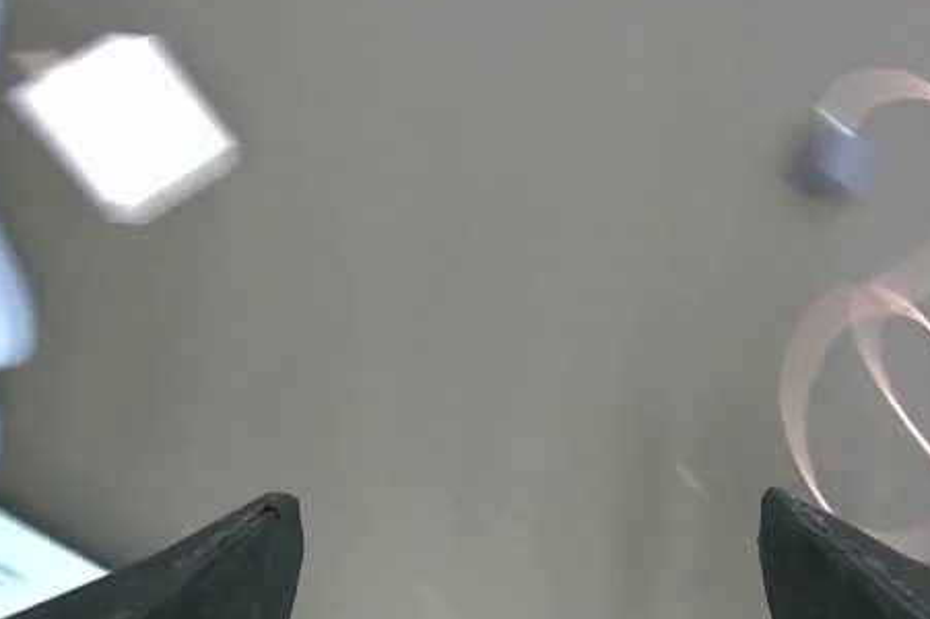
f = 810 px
Is the horizontal gap from the white adapter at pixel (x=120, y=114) to the right edge bigger than half the image width?
yes
If this image were projected onto a see-through screen, is the white adapter on the left or right for viewers behind the screen?
right
